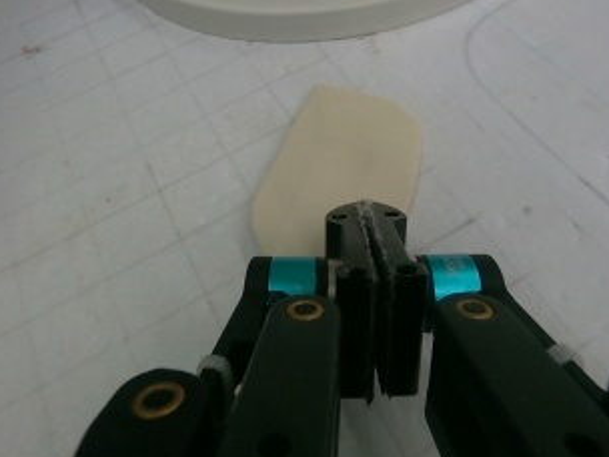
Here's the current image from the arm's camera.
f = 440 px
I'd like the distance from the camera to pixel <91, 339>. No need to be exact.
Its depth is about 12 centimeters.
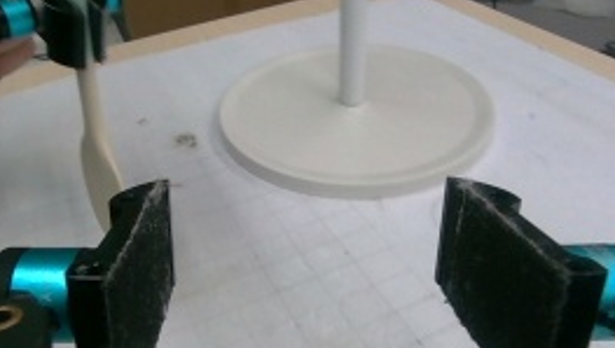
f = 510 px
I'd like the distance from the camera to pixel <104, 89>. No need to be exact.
Its depth is about 46 centimeters.
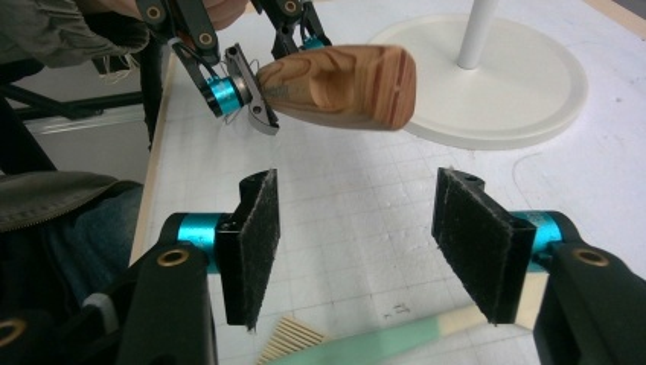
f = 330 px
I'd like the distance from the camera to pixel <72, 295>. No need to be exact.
Its depth is about 28 centimeters.
